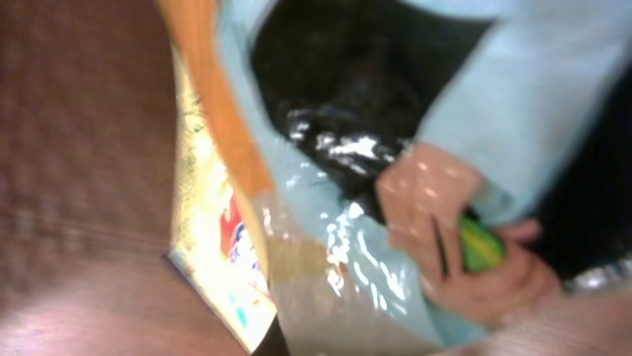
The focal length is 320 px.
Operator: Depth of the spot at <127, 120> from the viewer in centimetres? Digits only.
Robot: 27.3
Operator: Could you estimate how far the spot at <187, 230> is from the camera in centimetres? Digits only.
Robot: 28.7
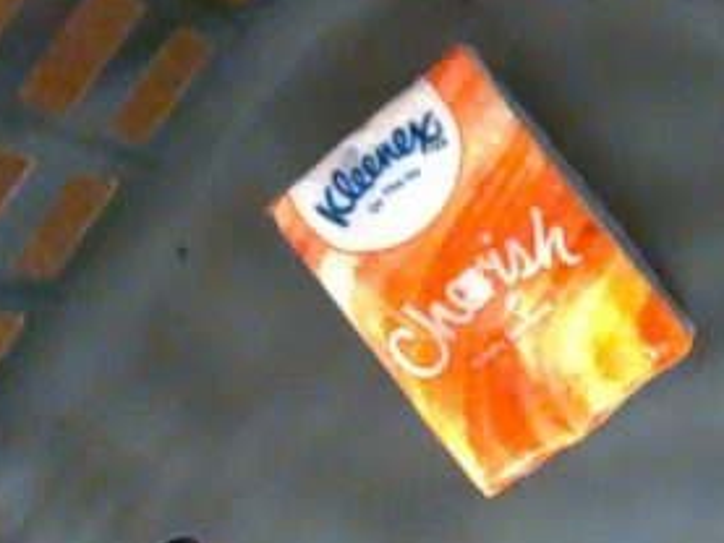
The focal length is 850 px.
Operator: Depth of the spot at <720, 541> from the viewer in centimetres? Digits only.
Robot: 17.4
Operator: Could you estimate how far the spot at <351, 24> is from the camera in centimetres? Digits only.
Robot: 19.9
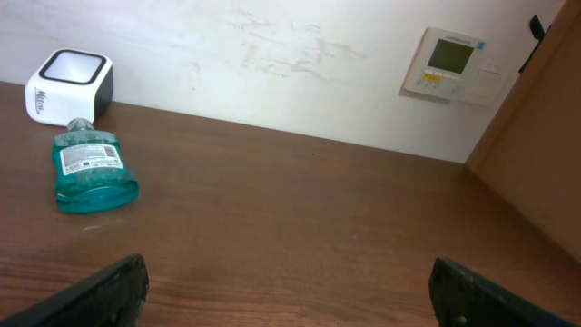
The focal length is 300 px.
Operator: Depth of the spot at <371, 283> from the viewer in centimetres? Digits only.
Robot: 32.5
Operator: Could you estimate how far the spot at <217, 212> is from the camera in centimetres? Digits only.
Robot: 36.7
